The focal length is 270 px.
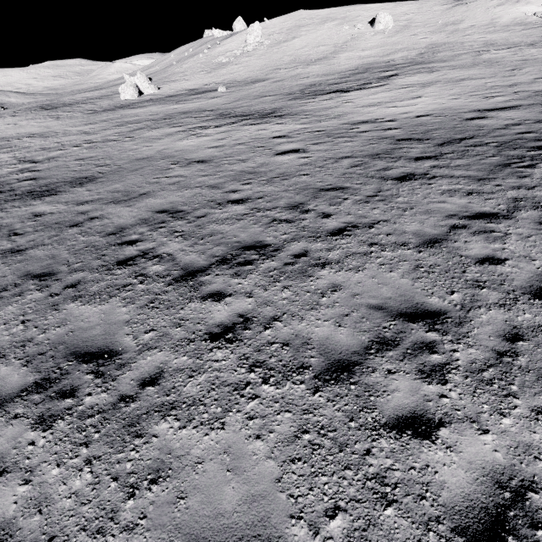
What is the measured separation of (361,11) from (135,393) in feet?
247

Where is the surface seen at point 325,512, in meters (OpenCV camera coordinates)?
(0.59, 2.61, 2.92)

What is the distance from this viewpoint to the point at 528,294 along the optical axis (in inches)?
191

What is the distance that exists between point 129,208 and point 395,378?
34.1 ft

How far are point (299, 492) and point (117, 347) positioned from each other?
3.93m

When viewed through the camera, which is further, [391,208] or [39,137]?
[39,137]

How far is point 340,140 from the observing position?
45.5 feet

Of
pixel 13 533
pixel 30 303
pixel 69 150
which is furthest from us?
pixel 69 150

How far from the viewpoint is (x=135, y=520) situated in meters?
3.07

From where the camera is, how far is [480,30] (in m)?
39.4

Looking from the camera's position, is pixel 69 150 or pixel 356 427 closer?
pixel 356 427

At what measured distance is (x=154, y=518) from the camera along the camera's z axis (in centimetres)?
306

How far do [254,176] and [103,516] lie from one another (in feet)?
35.3

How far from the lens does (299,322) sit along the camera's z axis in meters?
5.01

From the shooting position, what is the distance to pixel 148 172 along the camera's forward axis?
1374 cm

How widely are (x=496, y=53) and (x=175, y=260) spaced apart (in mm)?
41260

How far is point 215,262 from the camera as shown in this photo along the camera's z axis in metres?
6.86

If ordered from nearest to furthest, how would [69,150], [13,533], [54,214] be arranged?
[13,533] < [54,214] < [69,150]

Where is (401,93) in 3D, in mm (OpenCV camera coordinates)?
(9966, -13513, 20641)

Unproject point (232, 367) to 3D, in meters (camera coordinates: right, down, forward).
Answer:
(-0.63, 1.59, 4.44)

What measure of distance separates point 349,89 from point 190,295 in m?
26.9

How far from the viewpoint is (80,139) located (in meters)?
23.1

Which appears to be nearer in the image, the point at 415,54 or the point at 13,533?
the point at 13,533
